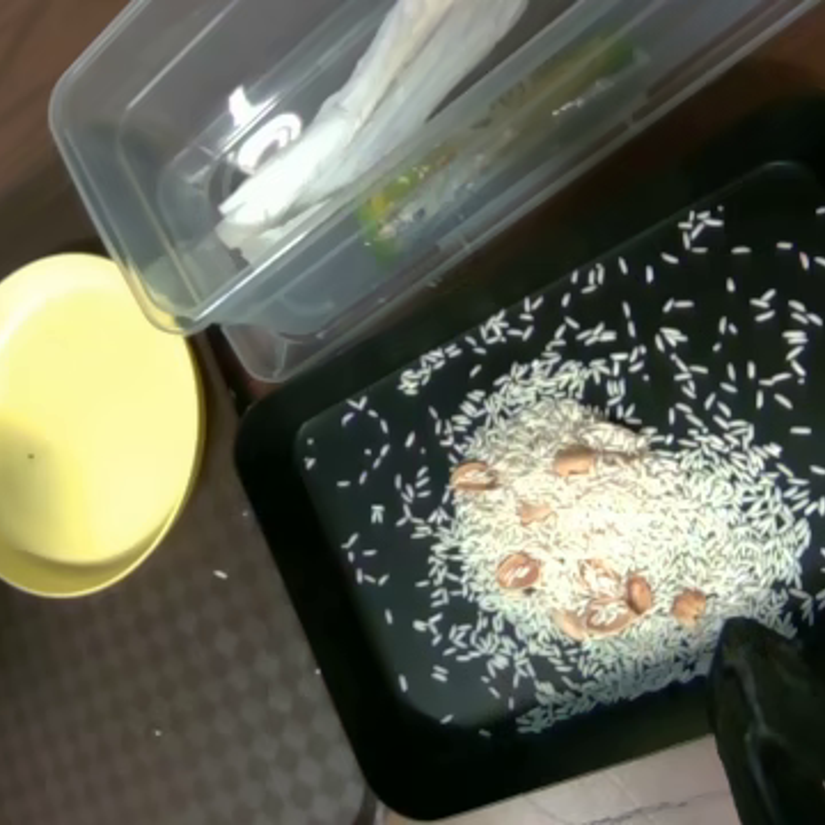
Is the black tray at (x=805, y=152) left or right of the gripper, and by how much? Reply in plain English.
Should be 17.5 cm right.
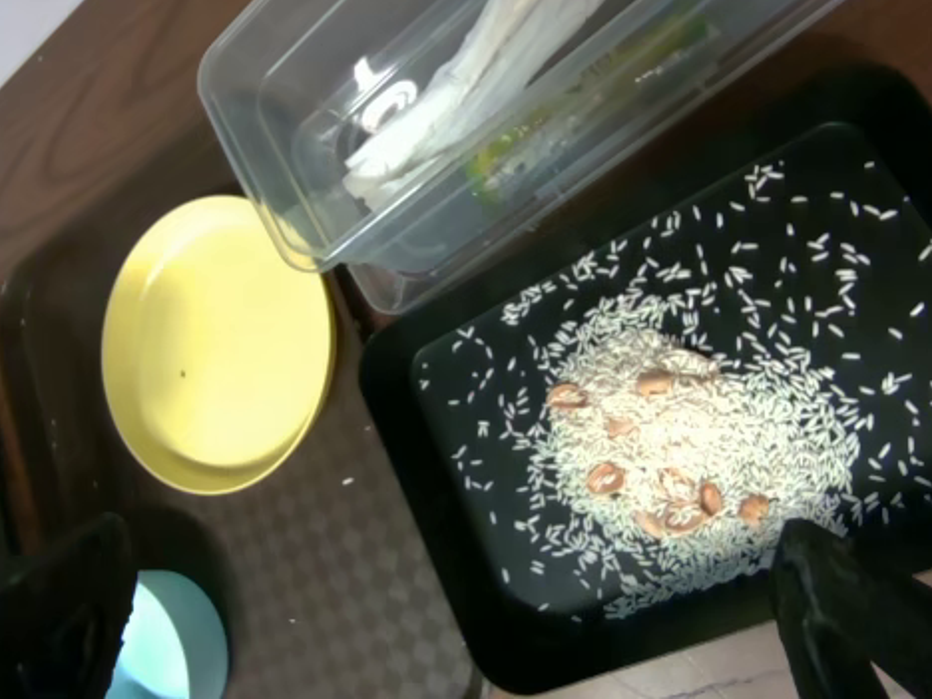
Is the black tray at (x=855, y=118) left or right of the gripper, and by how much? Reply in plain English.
Should be 17.6 cm right.
